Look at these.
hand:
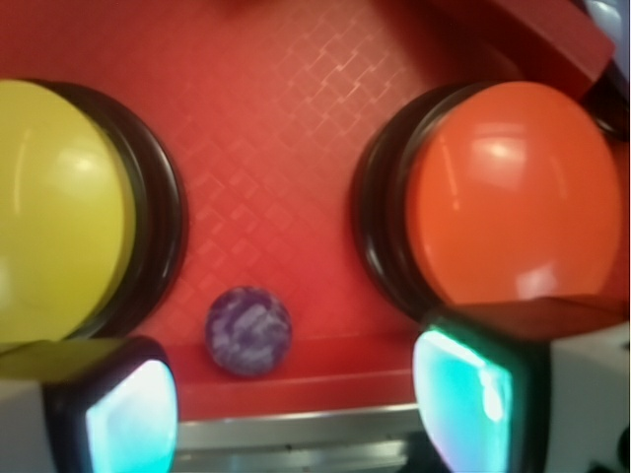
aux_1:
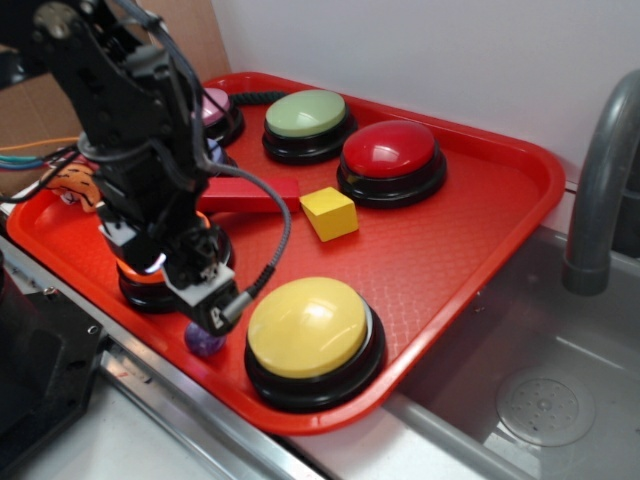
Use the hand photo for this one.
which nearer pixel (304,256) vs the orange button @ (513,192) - The orange button @ (513,192)
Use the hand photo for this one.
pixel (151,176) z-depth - 3.5 in
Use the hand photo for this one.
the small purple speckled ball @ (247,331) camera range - 3.4 in
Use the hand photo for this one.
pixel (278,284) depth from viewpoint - 4.4 in
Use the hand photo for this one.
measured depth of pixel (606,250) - 3.5 in
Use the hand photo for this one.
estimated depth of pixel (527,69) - 3.7 in
